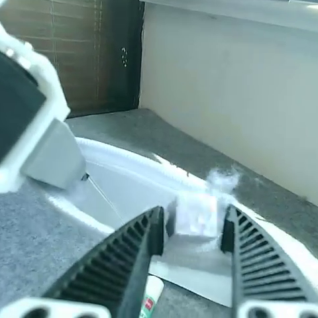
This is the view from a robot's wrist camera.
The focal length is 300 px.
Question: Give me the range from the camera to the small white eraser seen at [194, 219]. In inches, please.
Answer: approx. 4.7 in

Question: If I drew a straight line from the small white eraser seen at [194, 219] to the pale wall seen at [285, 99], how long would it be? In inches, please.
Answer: approx. 15.5 in

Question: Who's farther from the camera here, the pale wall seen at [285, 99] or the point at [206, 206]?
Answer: the pale wall seen at [285, 99]

